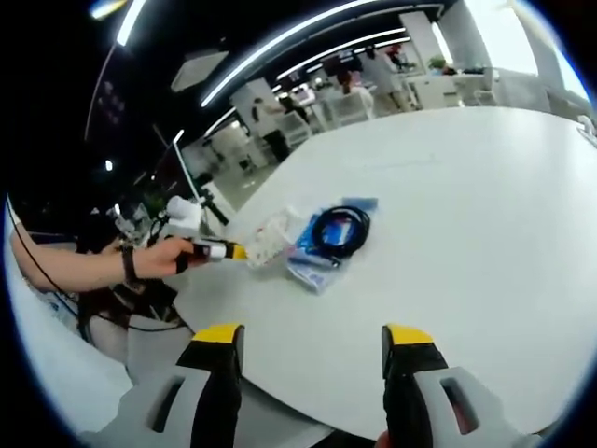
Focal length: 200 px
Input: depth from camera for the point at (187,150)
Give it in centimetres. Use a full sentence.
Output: The estimated depth of the point at (187,150) from the camera is 401.6 cm.
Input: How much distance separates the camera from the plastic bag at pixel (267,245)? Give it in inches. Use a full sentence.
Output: The depth of the plastic bag at pixel (267,245) is 14.5 in.
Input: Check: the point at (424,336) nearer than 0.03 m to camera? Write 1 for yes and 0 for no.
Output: 0
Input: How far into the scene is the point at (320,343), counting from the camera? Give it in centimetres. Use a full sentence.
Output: In this image, the depth of the point at (320,343) is roughly 24.5 cm.
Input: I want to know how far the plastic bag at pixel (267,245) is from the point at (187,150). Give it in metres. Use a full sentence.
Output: The distance separating the plastic bag at pixel (267,245) and the point at (187,150) is roughly 5.133 m.
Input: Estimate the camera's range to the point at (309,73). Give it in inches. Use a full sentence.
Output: The point at (309,73) appears at a camera distance of 104.7 in.
